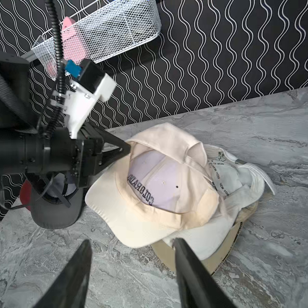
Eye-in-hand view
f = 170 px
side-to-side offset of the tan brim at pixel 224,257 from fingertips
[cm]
right: 17.4 cm

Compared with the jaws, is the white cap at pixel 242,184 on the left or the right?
right

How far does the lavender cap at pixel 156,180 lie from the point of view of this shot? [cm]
35.2 cm

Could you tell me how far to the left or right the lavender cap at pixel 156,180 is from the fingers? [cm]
right: 4.1 cm

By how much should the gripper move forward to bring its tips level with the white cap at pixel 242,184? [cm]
24.8 cm

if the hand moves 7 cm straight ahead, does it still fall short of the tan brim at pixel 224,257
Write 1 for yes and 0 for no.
1

